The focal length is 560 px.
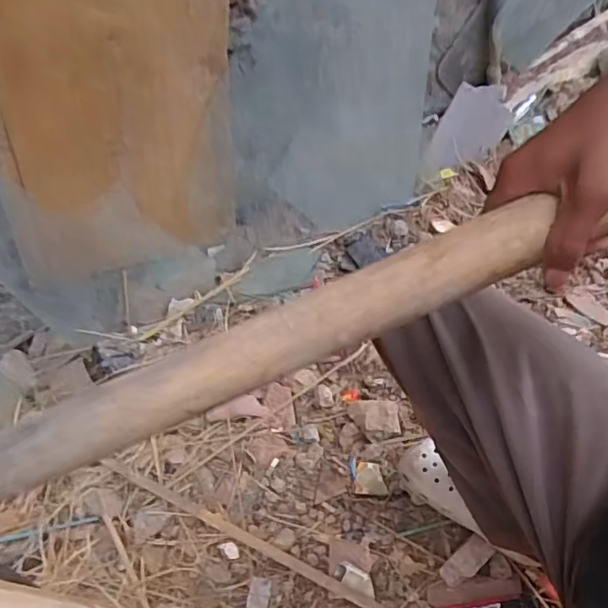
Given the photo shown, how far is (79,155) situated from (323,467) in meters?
0.645

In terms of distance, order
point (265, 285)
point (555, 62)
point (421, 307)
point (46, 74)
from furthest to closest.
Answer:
1. point (555, 62)
2. point (265, 285)
3. point (46, 74)
4. point (421, 307)

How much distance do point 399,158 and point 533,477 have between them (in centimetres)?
91.2

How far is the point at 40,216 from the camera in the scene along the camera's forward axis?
3.480ft

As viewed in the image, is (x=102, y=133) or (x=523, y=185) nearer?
(x=523, y=185)

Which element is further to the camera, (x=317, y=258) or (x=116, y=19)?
(x=317, y=258)

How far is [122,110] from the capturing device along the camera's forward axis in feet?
3.454

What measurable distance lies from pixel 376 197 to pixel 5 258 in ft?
2.347

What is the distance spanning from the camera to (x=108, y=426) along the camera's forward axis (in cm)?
34.6

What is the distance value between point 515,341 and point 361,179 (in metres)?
0.831

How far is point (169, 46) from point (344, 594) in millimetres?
902

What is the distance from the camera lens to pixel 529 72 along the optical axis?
145.0 centimetres

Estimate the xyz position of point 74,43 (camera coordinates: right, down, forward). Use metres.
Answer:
(-0.314, -0.354, 0.970)

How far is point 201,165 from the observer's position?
1.168 m

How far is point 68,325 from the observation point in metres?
1.125

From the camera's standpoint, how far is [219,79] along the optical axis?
3.729 ft

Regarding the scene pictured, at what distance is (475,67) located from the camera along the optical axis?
1.373 meters

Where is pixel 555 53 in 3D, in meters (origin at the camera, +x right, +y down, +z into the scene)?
(0.638, -0.602, 1.472)

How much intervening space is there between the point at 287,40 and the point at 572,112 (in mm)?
944

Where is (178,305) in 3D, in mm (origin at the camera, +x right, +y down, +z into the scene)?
(-229, 17, 1156)

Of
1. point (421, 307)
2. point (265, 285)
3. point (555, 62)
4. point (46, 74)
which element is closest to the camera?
point (421, 307)

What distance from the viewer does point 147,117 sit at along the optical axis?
107.8 cm

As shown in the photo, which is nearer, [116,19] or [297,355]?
[297,355]
